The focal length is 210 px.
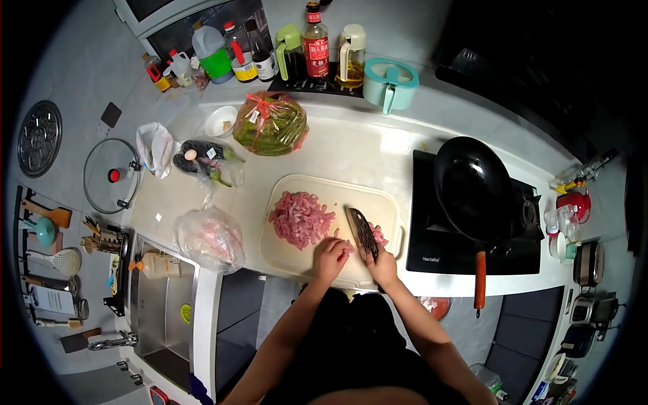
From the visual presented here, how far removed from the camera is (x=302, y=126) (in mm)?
679

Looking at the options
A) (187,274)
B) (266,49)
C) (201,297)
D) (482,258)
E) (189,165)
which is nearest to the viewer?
(482,258)

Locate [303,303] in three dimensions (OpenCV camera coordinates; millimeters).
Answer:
(-48, 233, 448)

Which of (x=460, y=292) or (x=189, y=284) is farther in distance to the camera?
(x=189, y=284)

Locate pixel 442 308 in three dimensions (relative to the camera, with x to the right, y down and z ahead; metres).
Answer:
(0.742, 0.653, 1.023)

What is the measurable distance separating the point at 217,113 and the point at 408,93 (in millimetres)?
724

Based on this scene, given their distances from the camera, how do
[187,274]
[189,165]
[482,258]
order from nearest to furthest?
[482,258] → [189,165] → [187,274]

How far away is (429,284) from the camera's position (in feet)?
1.916

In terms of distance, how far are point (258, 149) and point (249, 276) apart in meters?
0.938

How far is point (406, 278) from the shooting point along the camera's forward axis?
23.32 inches

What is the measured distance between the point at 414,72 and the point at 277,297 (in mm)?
1483

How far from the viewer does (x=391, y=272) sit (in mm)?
471

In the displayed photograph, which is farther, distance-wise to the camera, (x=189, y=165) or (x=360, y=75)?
(x=189, y=165)

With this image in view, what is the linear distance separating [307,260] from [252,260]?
18.5cm

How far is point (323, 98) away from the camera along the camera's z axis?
2.322ft

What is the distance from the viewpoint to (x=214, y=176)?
685 mm

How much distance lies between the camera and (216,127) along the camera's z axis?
74.5 centimetres

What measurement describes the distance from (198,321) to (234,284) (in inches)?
22.78

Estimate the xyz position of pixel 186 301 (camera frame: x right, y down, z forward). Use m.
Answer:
(-0.709, 0.503, 0.815)

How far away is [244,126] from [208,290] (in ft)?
1.920

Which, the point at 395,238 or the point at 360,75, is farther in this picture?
the point at 395,238

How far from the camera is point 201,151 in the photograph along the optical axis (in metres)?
0.699

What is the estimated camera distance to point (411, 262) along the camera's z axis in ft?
1.990
